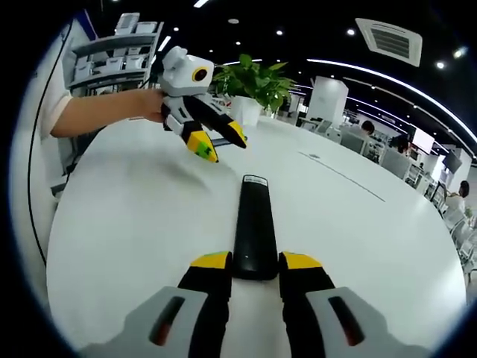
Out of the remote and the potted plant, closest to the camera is the remote.
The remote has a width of 3.6 cm.
